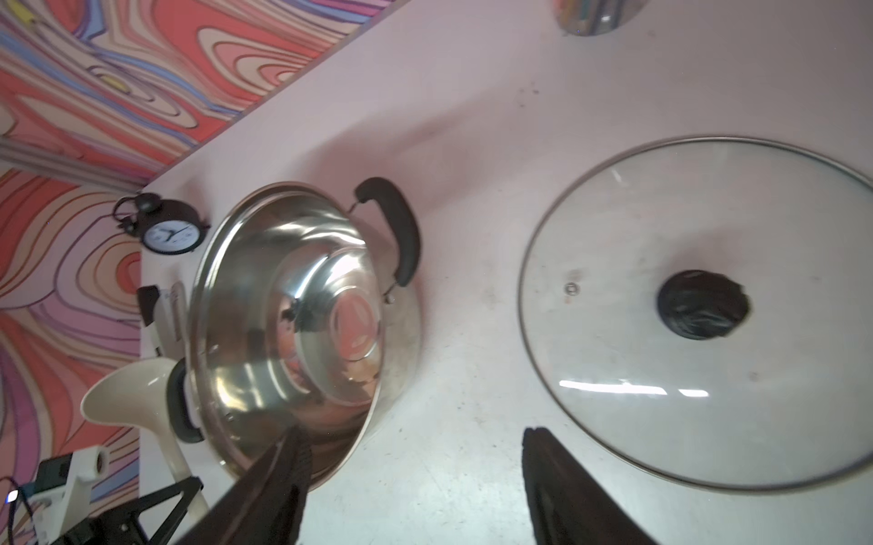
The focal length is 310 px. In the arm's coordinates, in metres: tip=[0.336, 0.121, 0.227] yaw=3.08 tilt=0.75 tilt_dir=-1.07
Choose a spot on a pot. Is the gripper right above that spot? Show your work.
Pot: at (304, 320)
Spot straight below the gripper: (528, 363)
Error right in the picture ~ -0.292 m
Error up in the picture ~ 0.036 m
Picture right, in the arm's axes = (cos(yaw), sin(yaw)) = (cos(3.08), sin(3.08)) = (-0.998, 0.062)
Picture up, in the arm's axes = (-sin(yaw), cos(yaw)) = (-0.062, -0.998)
Move = error right * picture right + error up * picture up = -0.292 * (-0.998, 0.062) + 0.036 * (-0.062, -0.998) = (0.289, -0.054) m
Target = tip + move = (0.336, 0.121) + (0.289, -0.054) = (0.625, 0.067) m
Distance to move = sqrt(0.289**2 + (-0.054)**2) = 0.294 m
Lined up (within 0.02 m)? 0.294 >= 0.02, so no
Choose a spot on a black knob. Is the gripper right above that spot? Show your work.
Black knob: at (704, 305)
Spot straight below the gripper: (528, 363)
Error right in the picture ~ 0.118 m
Error up in the picture ~ 0.046 m
Picture right, in the arm's axes = (cos(yaw), sin(yaw)) = (cos(3.08), sin(3.08)) = (-0.998, 0.062)
Picture up, in the arm's axes = (-sin(yaw), cos(yaw)) = (-0.062, -0.998)
Move = error right * picture right + error up * picture up = 0.118 * (-0.998, 0.062) + 0.046 * (-0.062, -0.998) = (-0.121, -0.039) m
Target = tip + move = (0.336, 0.121) + (-0.121, -0.039) = (0.215, 0.082) m
Distance to move = sqrt((-0.121)**2 + (-0.039)**2) = 0.127 m
Lined up (within 0.02 m)? 0.127 >= 0.02, so no
